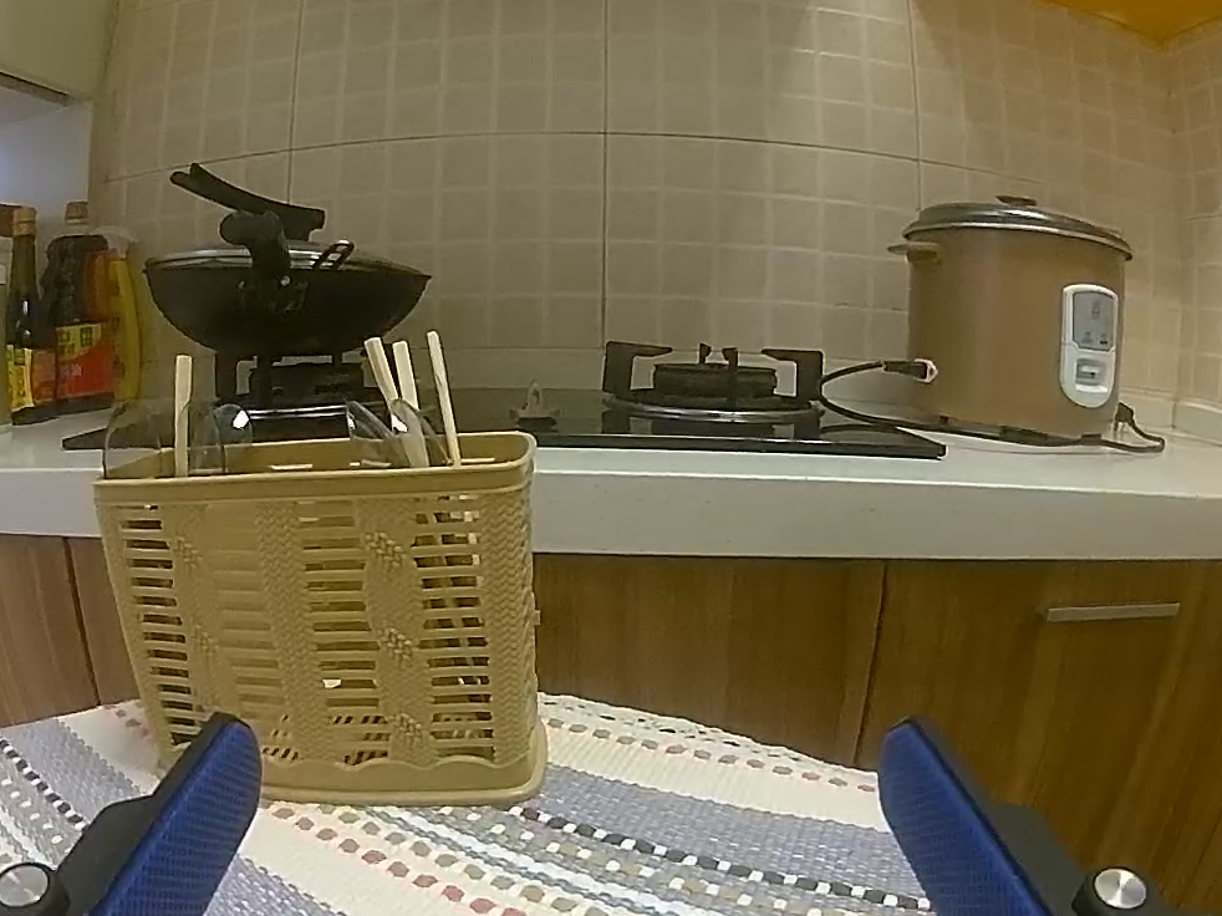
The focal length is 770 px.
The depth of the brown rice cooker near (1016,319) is 667 millimetres.
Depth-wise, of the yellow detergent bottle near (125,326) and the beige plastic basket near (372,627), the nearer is the beige plastic basket.
